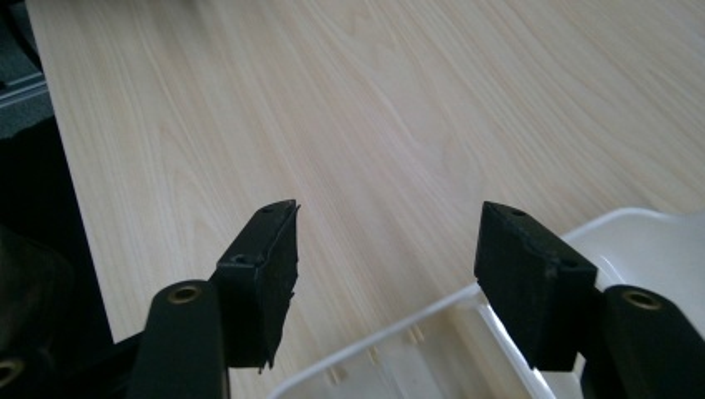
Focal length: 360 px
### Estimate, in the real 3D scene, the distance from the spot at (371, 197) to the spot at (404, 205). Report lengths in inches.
0.9 in

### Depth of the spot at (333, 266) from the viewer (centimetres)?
22.8 cm

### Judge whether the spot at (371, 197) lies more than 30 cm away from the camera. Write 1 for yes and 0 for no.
0

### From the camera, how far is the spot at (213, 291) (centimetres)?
6.7 cm

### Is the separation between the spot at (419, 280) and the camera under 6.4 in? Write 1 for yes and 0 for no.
0

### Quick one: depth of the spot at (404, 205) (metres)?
0.242 m

